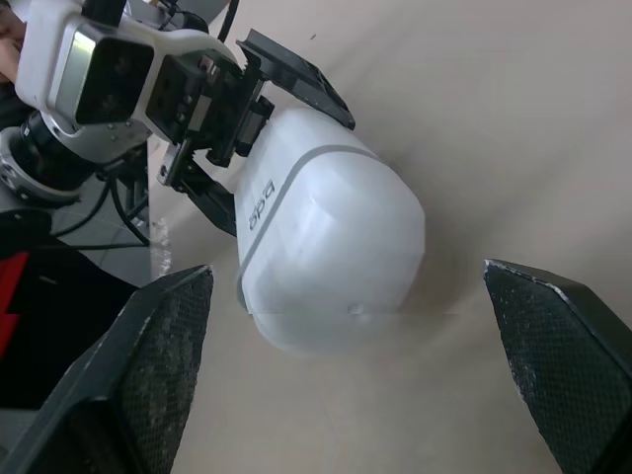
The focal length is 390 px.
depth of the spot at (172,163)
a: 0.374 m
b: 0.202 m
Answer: b
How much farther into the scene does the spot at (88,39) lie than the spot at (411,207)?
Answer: 0.023 m
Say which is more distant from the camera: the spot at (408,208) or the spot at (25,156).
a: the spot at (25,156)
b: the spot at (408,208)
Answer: a
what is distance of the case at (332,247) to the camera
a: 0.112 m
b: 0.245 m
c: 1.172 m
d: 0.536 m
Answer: a
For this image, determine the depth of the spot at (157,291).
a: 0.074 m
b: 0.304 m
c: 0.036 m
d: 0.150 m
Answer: a
